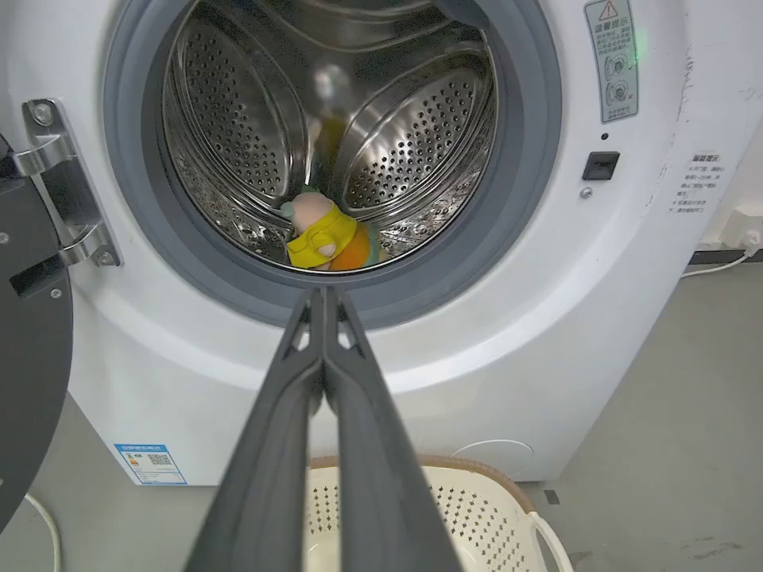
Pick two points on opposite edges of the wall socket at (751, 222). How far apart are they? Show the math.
True size ≈ 10.9 cm
Opposite edges: (738, 248), (760, 205)
Size in pixels = √((760 - 738)² + (248 - 205)²) = 48 px
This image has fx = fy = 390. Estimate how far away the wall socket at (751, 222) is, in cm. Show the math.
Depth = focal length · true size / size in pixels = 390 · 10.9 / 48 = 88.6 cm
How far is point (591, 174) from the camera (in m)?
0.296
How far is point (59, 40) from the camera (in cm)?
25.0
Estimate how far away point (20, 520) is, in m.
0.563
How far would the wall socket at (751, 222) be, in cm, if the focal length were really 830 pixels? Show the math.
Depth = focal length · true size / size in pixels = 830 · 10.9 / 48 = 188.5 cm
